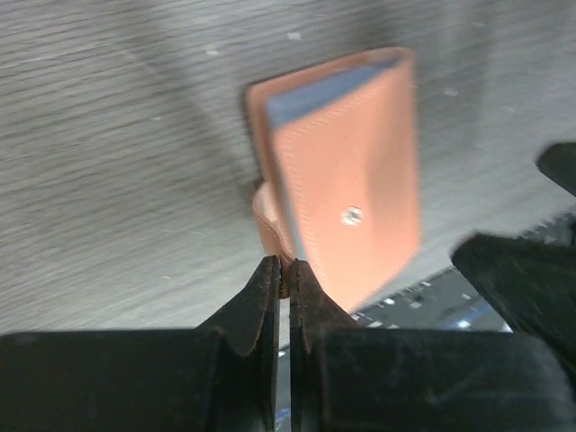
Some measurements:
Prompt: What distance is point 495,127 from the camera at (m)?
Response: Roughly 0.228 m.

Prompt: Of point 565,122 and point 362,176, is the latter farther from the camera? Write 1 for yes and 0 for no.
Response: 0

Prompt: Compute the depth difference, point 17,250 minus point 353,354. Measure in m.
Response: Roughly 0.118 m.

